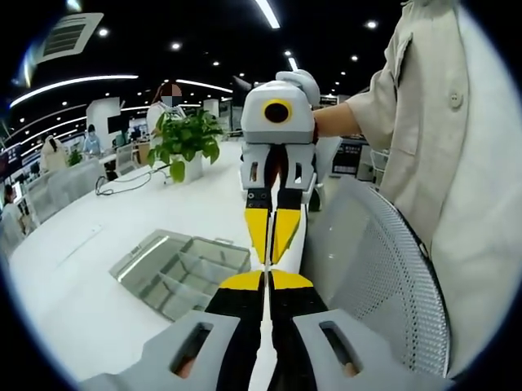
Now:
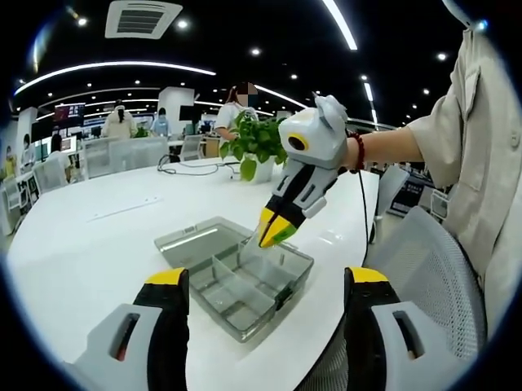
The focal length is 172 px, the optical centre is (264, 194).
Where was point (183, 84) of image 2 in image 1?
[107, 94]
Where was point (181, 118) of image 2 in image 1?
[110, 131]
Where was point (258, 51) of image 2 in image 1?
[179, 45]
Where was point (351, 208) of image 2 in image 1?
hidden
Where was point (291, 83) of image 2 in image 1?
[214, 70]
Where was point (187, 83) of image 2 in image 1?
[111, 92]
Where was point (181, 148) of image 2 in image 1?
[115, 162]
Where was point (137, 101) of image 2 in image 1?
[67, 123]
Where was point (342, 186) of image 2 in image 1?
hidden
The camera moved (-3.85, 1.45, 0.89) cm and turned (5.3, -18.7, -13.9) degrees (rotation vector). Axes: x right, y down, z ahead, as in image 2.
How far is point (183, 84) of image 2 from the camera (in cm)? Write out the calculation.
In image 1: (107, 94)
Lens distortion: too large to triangulate
Depth by eye ≈ 425.3 cm
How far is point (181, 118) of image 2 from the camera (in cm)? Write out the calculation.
In image 1: (110, 131)
Lens distortion: too large to triangulate
Depth by eye ≈ 332.2 cm
